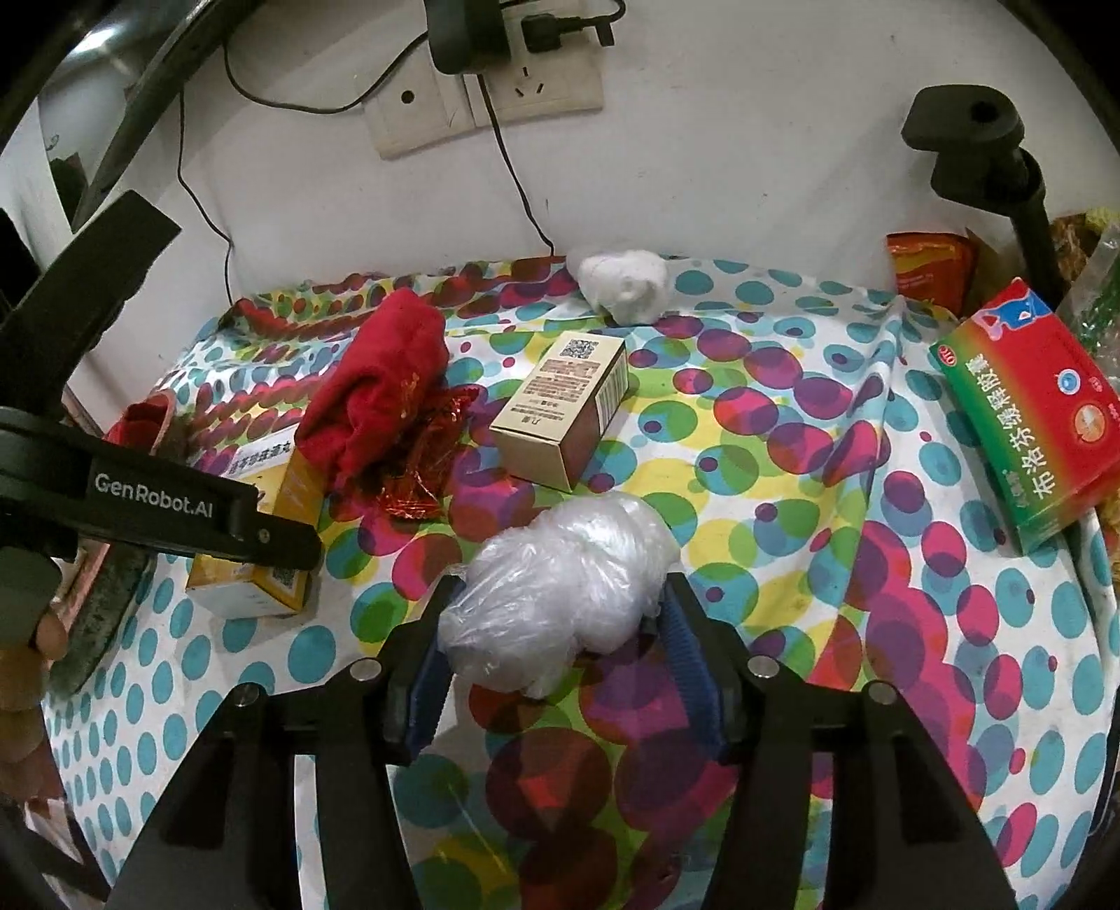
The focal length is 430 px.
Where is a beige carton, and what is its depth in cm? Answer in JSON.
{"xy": [561, 414], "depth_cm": 14.7}
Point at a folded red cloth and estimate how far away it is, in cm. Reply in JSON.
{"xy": [378, 392], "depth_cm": 14.6}
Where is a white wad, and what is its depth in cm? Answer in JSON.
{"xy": [624, 284], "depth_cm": 19.9}
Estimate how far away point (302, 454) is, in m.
0.17
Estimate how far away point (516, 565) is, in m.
0.10
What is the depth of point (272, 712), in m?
0.06
